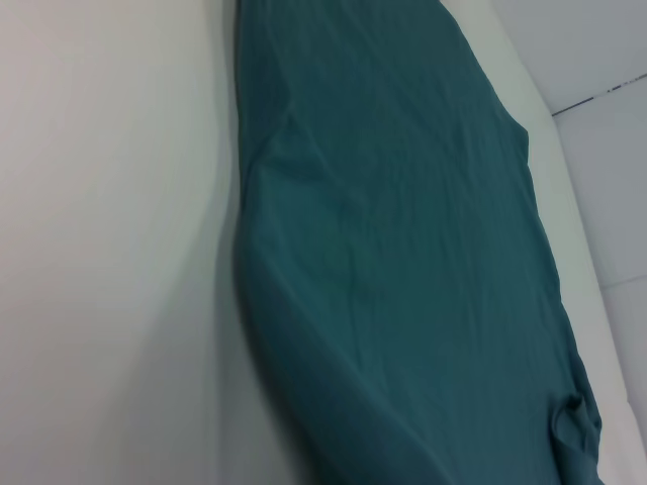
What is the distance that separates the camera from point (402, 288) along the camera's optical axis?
347mm

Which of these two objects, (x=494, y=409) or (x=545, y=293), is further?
(x=545, y=293)

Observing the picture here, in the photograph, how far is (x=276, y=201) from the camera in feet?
0.854

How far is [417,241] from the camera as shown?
38.9 cm

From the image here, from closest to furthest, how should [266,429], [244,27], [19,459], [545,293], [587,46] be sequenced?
[19,459] → [266,429] → [244,27] → [545,293] → [587,46]

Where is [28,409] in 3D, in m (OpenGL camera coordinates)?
(-0.070, -0.040, -0.151)

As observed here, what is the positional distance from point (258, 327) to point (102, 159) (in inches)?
3.25

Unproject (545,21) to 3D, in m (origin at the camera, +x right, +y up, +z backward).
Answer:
(0.375, 0.369, -1.020)

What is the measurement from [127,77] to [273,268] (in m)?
0.086

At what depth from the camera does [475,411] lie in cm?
37.5

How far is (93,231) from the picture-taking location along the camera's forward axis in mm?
184

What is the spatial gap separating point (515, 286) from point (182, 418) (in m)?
0.422

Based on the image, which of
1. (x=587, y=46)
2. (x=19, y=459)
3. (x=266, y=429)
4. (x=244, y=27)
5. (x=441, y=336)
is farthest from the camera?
(x=587, y=46)

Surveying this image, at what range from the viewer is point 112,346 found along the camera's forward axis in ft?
0.579

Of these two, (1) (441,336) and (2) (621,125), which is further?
(2) (621,125)

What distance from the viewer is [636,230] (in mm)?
996

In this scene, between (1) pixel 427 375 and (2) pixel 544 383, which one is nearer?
(1) pixel 427 375

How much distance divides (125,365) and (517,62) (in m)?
0.990

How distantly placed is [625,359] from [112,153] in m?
0.904

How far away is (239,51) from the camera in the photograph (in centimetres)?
28.8

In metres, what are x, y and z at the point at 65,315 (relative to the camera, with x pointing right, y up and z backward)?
(-0.068, -0.019, -0.167)

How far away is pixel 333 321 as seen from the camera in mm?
270

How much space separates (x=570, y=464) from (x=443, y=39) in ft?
1.352
